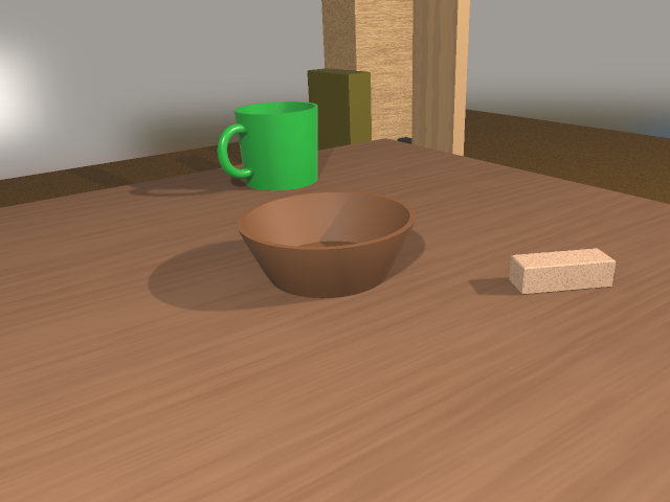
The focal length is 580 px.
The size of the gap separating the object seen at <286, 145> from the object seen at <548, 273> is 29.3 cm.
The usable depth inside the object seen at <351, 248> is 3.5 cm.
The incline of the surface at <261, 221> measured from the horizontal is 68°.
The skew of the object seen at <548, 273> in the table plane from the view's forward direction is 85°.
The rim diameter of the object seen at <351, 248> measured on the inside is 11.6 cm.
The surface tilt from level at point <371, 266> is 65°.
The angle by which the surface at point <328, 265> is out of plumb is 23°.
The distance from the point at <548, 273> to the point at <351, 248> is 12.8 cm.
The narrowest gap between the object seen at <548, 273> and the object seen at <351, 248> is 6.8 cm.
